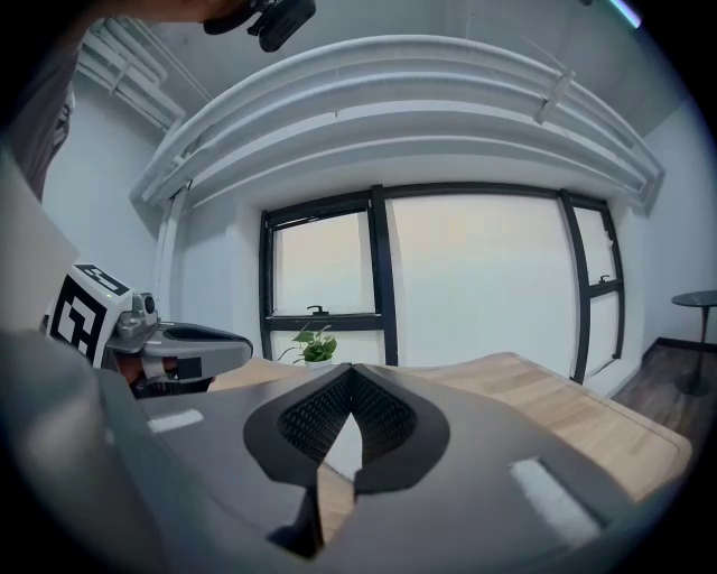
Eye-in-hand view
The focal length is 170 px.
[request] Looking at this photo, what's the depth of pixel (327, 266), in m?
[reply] 1.143
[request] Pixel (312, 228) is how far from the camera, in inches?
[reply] 46.2
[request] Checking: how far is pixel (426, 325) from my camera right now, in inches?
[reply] 39.6
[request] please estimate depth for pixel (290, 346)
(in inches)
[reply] 44.7
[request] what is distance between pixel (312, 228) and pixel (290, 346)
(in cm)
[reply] 87.2
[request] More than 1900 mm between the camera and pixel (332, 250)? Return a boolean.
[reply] false
